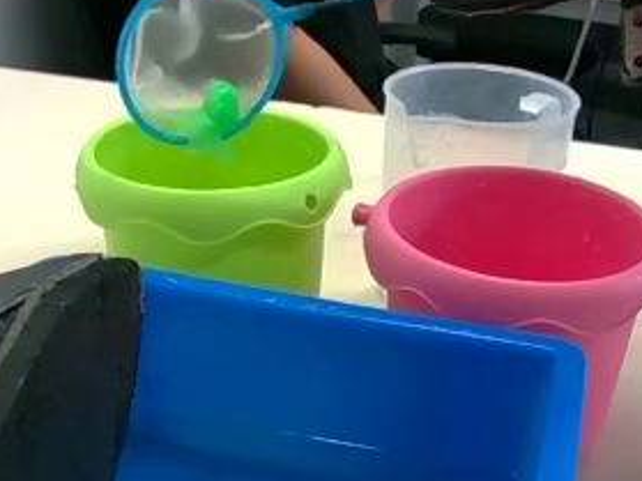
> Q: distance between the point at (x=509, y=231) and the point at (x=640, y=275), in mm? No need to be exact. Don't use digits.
eighty-three millimetres
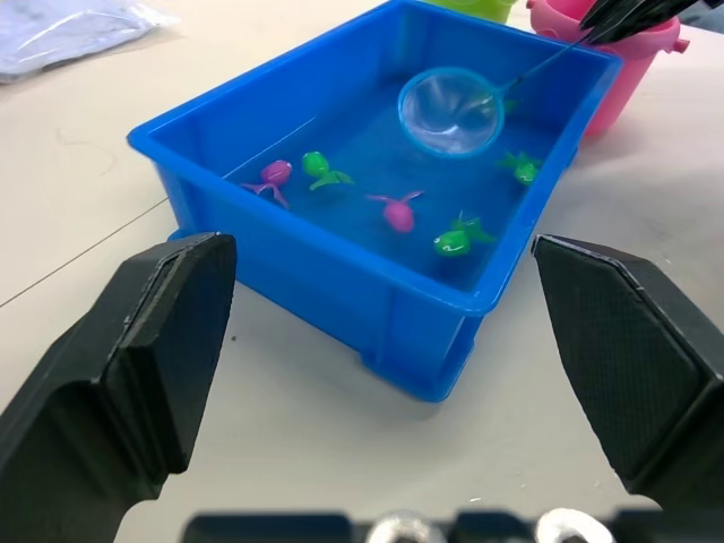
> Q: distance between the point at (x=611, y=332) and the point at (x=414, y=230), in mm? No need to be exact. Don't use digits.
two hundred three millimetres
